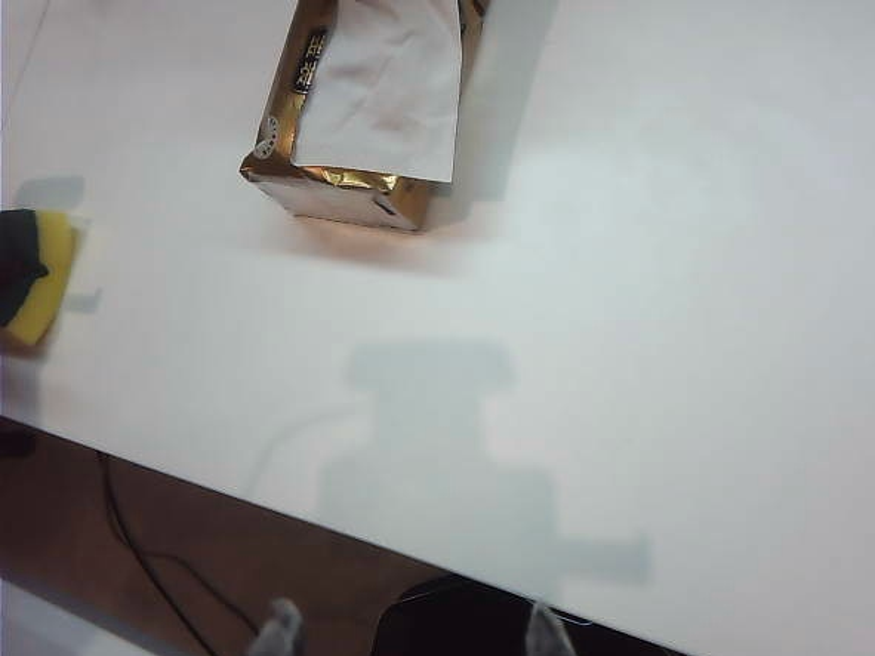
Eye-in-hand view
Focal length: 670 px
Would at least one of these be false in the camera view: 'the tissue pack is right of the gripper', 'the gripper is left of the tissue pack'?
a) no b) yes
b)
If the gripper slid straight sideways into the tissue pack, which side of the tissue pack, as the camera sees it, would take the hit, right or left?
a) right b) left
a)
